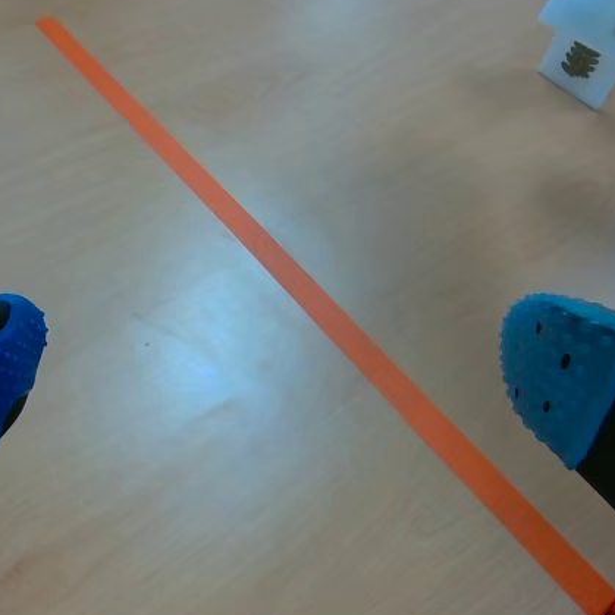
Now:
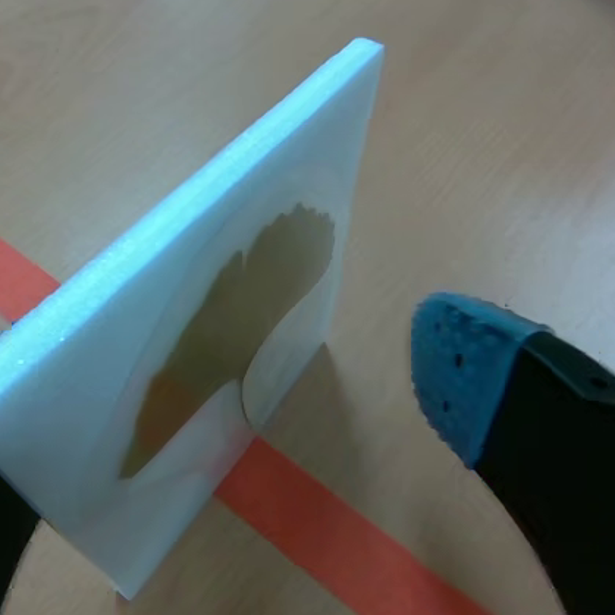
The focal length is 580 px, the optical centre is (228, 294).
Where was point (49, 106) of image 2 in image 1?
[246, 123]
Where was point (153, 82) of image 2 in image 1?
[301, 123]
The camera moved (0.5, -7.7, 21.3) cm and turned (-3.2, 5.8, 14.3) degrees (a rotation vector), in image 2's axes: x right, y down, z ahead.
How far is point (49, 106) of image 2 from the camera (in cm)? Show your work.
Same point in image 1: (246, 123)
Lens distortion: small
Corrected for the turn = (246, 123) rotated by (3.2, -5.8, -14.3) degrees = (140, 95)
Shift in x = 140 - 49 = 91 px
Pixels from centre = 140 - 228 = -88 px
Depth = (focal length * move right - pixels from centre * move ahead) / shift = (580 * 0.5 - (-88) * 21.3) / 91 = (290 - (-1874.4)) / 91 = 2164.4 / 91 = 23.8 cm
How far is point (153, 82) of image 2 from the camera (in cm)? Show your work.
Same point in image 1: (301, 123)
Lens distortion: small
Corrected for the turn = (301, 123) rotated by (3.2, -5.8, -14.3) degrees = (194, 83)
Shift in x = 194 - 153 = 41 px
Pixels from centre = 194 - 228 = -34 px
Depth = (focal length * move right - pixels from centre * move ahead) / shift = (580 * 0.5 - (-34) * 21.3) / 41 = (290 - (-724.2)) / 41 = 1014.2 / 41 = 24.7 cm
